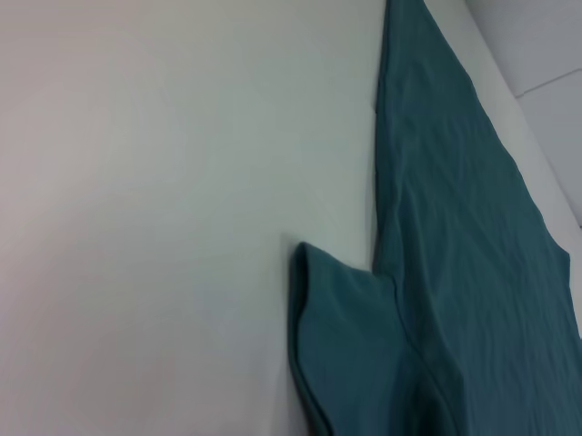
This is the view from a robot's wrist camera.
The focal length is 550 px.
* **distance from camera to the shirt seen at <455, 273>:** 40.9 cm
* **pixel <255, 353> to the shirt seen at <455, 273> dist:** 24.9 cm
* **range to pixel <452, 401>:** 32.3 cm
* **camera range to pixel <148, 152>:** 19.0 cm
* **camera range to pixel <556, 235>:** 86.8 cm
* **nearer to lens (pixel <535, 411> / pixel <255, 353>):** Pixel <255, 353>
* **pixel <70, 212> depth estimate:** 15.7 cm
